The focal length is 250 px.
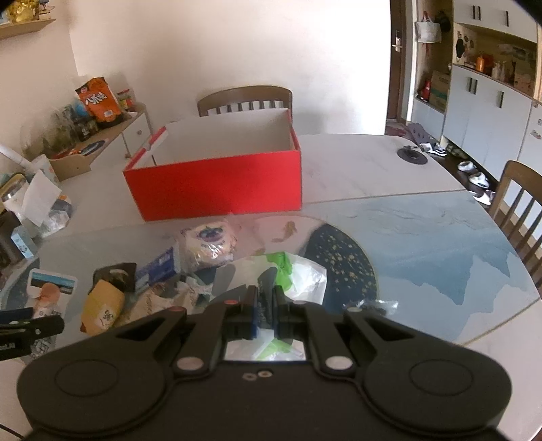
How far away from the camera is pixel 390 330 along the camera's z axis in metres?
0.071

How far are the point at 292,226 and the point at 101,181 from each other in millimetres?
544

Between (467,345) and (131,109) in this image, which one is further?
(131,109)

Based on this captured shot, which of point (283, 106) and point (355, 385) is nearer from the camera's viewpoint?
point (355, 385)

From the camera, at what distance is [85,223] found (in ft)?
1.467

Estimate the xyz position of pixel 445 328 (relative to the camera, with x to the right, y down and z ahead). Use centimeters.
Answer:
(21.5, 11.6, 22.9)

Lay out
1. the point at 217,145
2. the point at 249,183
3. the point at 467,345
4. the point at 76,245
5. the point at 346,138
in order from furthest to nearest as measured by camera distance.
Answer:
the point at 346,138 → the point at 217,145 → the point at 76,245 → the point at 249,183 → the point at 467,345

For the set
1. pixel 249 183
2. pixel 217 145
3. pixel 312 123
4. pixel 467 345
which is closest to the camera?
pixel 467 345

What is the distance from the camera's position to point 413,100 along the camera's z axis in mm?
2349

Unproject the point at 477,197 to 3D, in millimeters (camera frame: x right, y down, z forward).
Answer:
(1725, -273, 1497)

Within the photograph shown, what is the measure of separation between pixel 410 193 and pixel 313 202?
19.6 centimetres

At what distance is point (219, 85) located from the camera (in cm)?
106.5

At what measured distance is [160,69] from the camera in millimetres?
961

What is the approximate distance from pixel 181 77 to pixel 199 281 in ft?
3.664

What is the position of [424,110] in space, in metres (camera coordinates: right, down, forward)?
(1.794, -1.357, 2.194)

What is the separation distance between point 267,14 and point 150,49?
1.880 ft

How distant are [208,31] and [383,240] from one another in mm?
1147

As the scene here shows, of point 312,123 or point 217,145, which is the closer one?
point 217,145

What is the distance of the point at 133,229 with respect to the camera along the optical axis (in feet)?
1.350

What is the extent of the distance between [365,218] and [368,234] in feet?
0.120

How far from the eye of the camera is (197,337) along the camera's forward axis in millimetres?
68

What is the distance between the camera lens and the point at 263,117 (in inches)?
19.39

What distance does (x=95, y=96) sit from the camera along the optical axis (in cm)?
80.3
